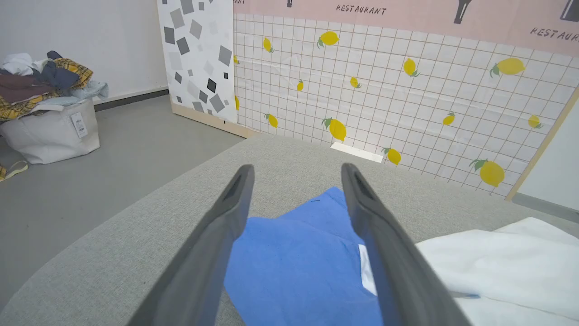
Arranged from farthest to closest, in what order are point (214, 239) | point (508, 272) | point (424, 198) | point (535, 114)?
point (535, 114) → point (424, 198) → point (508, 272) → point (214, 239)

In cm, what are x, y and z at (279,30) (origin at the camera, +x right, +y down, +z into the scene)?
(-4.0, -51.7, 90.9)

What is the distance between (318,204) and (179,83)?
4.274 ft

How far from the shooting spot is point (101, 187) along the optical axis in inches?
32.82

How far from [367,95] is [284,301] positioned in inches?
32.15

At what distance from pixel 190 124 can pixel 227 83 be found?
410mm

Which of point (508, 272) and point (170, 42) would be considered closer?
point (508, 272)

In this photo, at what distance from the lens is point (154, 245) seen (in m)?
0.25

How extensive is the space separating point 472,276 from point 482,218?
0.429ft

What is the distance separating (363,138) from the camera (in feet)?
3.08

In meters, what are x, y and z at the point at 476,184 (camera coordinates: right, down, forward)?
(0.699, 0.112, 0.802)

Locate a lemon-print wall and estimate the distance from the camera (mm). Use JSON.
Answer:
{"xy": [407, 99], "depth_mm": 802}

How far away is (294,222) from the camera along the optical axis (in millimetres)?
271

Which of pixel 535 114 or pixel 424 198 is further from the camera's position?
pixel 535 114

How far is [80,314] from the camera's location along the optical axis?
19.0 cm

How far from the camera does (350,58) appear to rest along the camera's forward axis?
2.731ft

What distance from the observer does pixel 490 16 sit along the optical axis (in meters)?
0.62

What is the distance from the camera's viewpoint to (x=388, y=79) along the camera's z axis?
80.3cm
